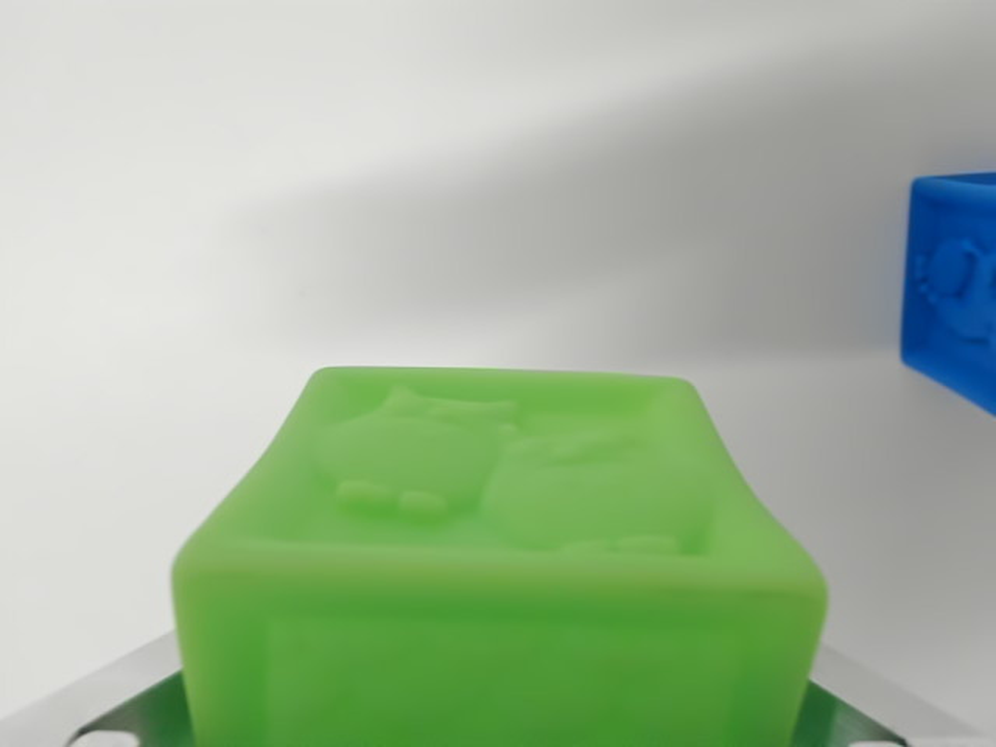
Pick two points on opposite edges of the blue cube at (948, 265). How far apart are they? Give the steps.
Actual size ≈ 5.4 cm
Edges: (948, 176), (948, 386)
Apparent size = 386 − 176 = 210 px
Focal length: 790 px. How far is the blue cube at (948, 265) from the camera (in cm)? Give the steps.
Distance from the camera = focal length × actual size / apparent size = 790 × 5.4 / 210 = 20.3 cm
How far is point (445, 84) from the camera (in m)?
0.21
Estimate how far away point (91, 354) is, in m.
0.23
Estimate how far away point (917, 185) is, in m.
0.21
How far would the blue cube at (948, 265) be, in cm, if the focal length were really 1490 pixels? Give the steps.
Distance from the camera = focal length × actual size / apparent size = 1490 × 5.4 / 210 = 38.3 cm
